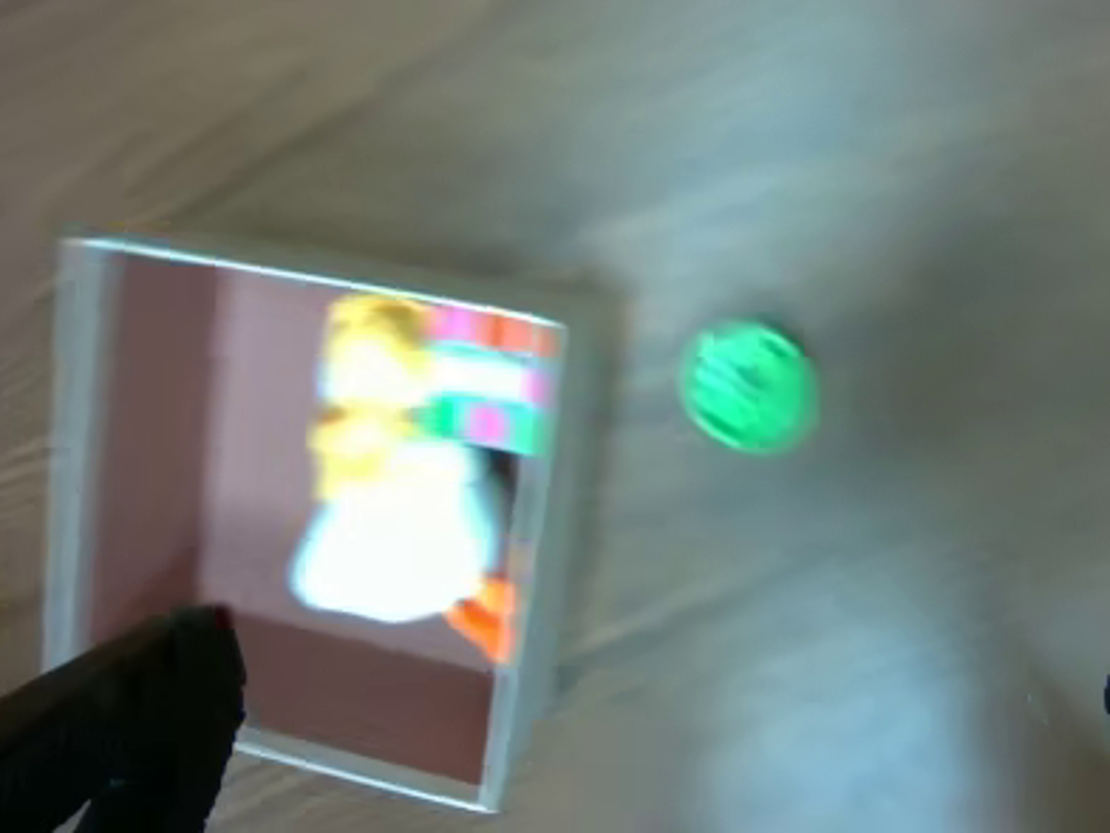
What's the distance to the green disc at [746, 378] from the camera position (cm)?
37.5

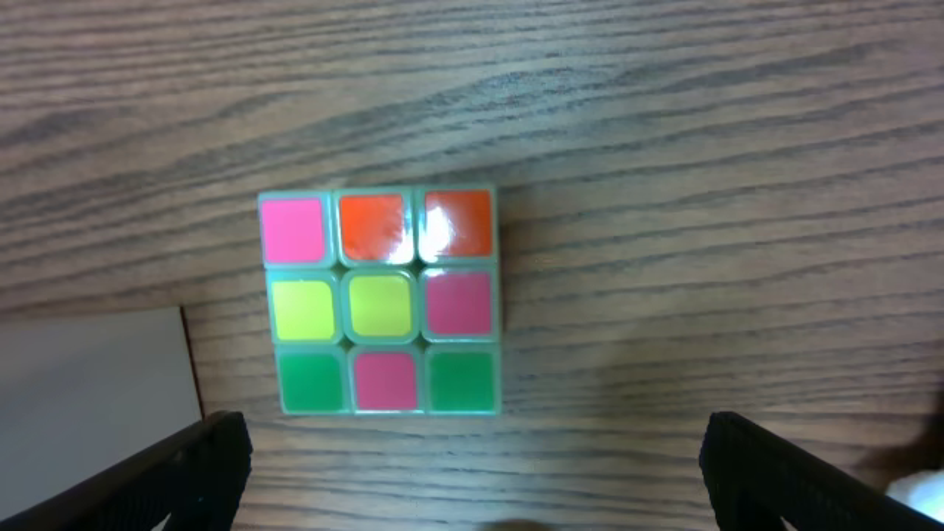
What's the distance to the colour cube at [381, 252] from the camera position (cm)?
10.9

